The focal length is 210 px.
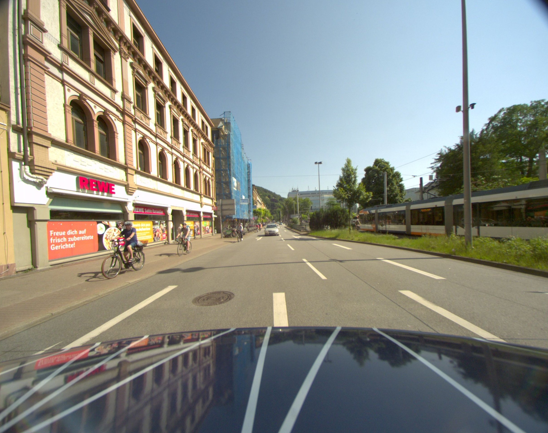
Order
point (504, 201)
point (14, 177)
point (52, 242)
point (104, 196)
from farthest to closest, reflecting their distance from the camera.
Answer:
1. point (504, 201)
2. point (104, 196)
3. point (52, 242)
4. point (14, 177)

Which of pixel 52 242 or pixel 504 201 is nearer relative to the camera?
pixel 52 242

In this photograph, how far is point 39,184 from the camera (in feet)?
24.0

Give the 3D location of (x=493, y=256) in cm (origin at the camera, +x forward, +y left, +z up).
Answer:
(732, -771, -142)

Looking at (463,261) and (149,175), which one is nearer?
(463,261)

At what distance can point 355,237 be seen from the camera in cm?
1802

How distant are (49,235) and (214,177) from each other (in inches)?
1014

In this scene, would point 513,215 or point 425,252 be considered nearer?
point 425,252

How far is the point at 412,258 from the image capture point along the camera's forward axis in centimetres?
907

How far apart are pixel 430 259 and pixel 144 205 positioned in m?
15.9

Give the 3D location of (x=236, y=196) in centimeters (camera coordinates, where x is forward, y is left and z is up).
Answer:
(3714, 677, 362)

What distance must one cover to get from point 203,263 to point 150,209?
8490 millimetres

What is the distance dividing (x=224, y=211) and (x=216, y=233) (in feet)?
41.1

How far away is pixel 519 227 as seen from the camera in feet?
36.2

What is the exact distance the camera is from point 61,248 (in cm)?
832

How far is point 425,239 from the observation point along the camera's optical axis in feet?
37.0

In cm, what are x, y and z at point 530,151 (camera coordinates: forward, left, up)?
(3634, -4356, 1105)

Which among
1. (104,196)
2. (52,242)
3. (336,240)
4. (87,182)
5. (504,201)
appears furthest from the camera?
(336,240)

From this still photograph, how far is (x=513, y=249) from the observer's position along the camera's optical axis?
23.2 ft

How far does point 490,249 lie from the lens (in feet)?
25.5

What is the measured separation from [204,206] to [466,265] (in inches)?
919

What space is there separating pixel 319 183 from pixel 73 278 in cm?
3646

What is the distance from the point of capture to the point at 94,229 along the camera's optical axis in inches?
392
